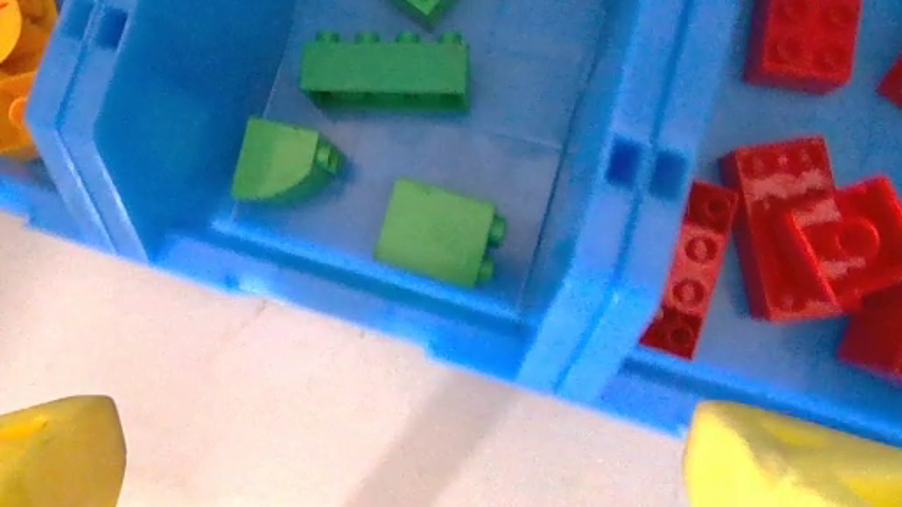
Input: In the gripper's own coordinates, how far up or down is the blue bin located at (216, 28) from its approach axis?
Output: Up 1.4 cm.
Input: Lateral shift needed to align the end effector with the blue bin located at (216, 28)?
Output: Left 6.5 cm.
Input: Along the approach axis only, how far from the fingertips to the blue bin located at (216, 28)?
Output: Approx. 16.8 cm.
